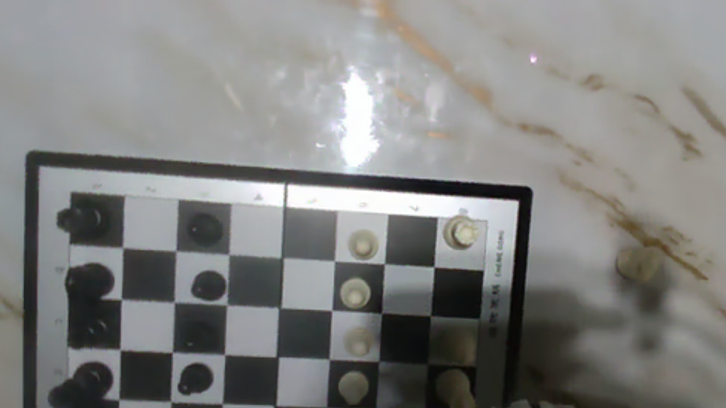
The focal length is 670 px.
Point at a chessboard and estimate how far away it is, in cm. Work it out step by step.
Position in the image: (272, 350)
Edges: (25, 343), (515, 367)
Span in pixels = √((515 − 25)² + (367 − 343)²) = 491 px
Actual span ≈ 21.7 cm
Depth = focal length × actual span / span in pixels = 670 × 21.7 / 491 = 29.6 cm
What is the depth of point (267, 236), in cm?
29.7
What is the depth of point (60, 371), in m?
0.297
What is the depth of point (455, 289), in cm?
30.5
